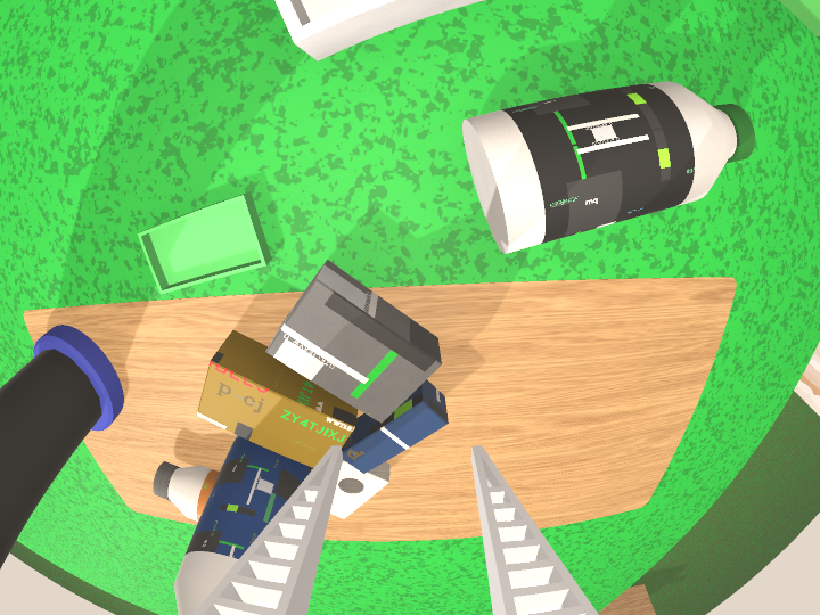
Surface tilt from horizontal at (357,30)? 90 deg
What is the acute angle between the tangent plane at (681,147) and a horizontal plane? 6 deg
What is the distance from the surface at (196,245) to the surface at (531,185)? 17.1 cm
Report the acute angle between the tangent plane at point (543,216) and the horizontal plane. 23 deg
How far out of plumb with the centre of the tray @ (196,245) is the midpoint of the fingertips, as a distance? 12.5 cm
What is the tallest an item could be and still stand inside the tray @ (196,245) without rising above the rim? 0.8 cm
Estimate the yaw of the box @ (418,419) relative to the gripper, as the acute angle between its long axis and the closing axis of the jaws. 40 deg
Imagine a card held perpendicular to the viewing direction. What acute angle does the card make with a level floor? 26 deg
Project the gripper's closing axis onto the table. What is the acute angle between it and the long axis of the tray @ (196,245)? 10 deg
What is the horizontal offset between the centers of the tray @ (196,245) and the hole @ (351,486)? 18.3 cm
